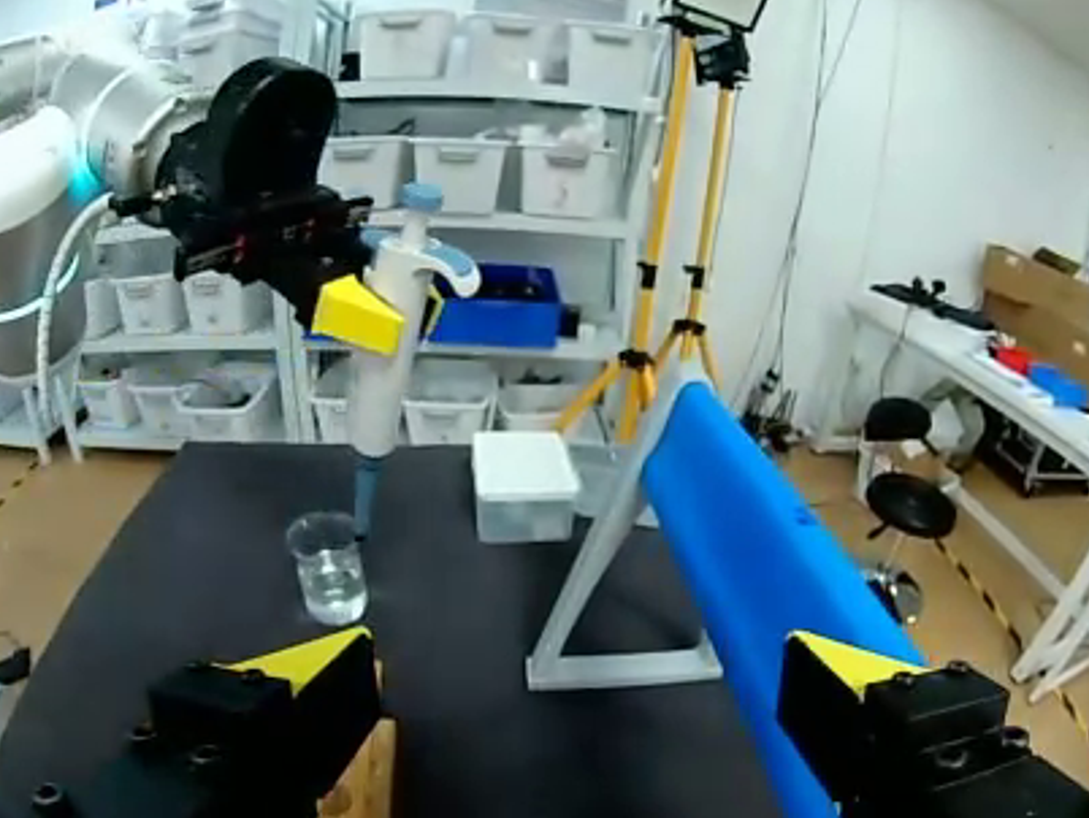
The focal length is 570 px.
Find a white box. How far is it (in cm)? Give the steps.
Pixel: (526, 480)
Endpoints: (475, 488), (578, 488)
Apparent size = 578 − 475 = 103 px
Actual size ≈ 10.5 cm
Distance from the camera = focal length × actual size / apparent size = 570 × 10.5 / 103 = 58.1 cm
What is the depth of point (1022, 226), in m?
2.467
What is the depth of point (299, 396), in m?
1.846
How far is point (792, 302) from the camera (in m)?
2.525
